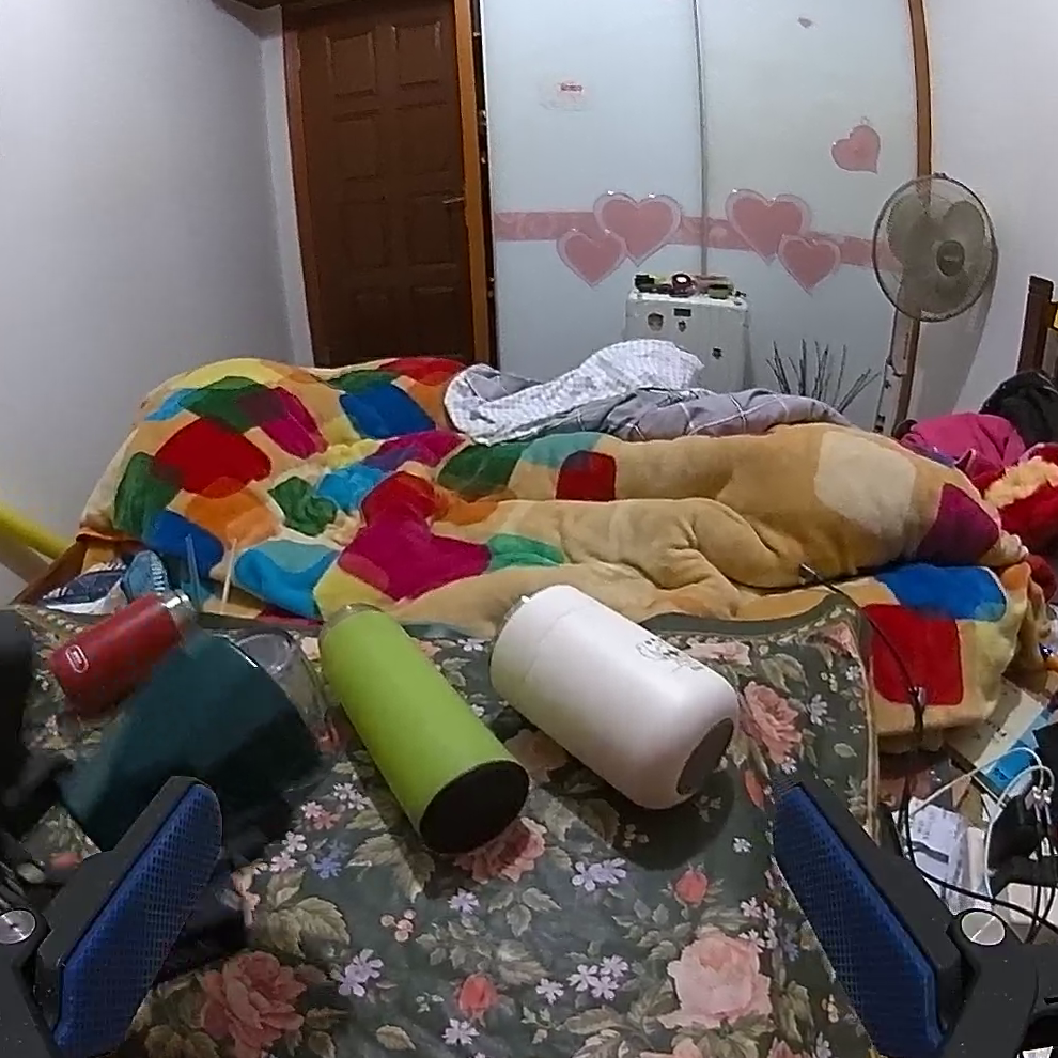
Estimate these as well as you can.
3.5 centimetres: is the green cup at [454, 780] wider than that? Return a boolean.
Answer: true
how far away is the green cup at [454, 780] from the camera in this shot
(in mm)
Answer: 316 millimetres
